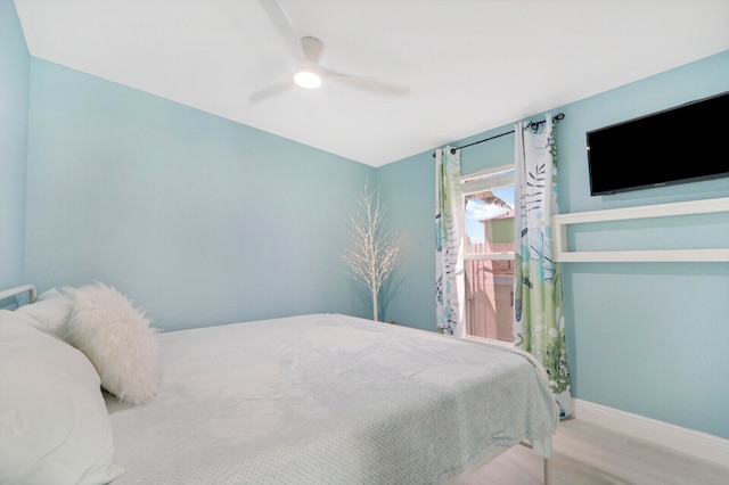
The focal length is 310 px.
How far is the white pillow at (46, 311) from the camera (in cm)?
115.3
